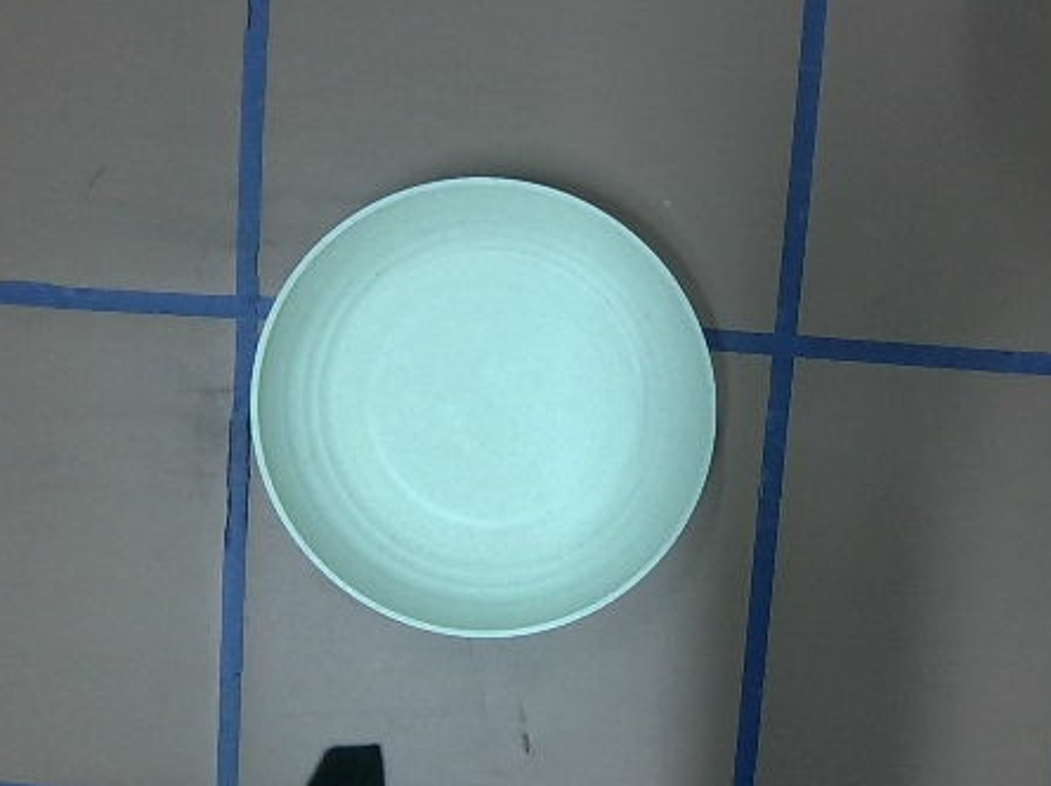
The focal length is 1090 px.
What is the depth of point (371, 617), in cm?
50.7
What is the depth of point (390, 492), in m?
0.49
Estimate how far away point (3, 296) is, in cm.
49.3
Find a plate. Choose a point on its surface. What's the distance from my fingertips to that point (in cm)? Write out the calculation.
Where the fingertips would meet: pixel (712, 766), depth ~ 16.0 cm
Plate: pixel (482, 407), depth ~ 49.2 cm
Ahead = object depth - fingertip depth = 49.2 - 16.0 = 33.2 cm
Right of the fingertips ~ -7.9 cm
Down from the fingertips ~ -4.1 cm
Distance = sqrt(ahead**2 + right**2 + down**2) = sqrt(33.2**2 + (-7.9)**2 + (-4.1)**2) = 34.4 cm
